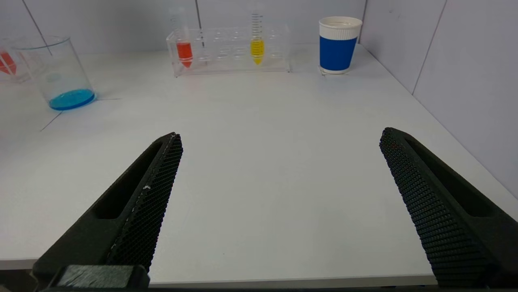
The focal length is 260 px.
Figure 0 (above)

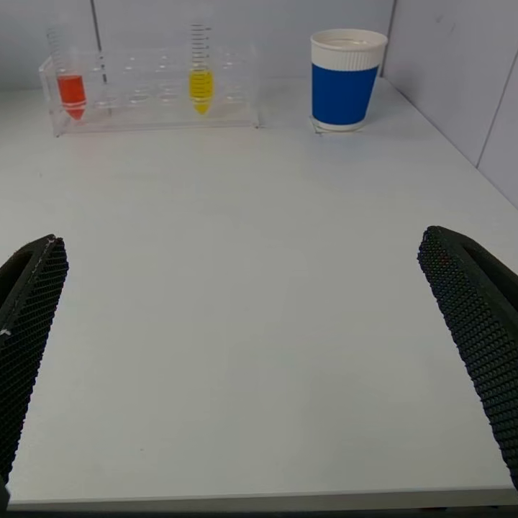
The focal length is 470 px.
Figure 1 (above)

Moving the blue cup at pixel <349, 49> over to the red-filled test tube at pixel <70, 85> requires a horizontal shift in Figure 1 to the left.
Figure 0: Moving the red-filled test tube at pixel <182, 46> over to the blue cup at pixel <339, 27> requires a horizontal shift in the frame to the right.
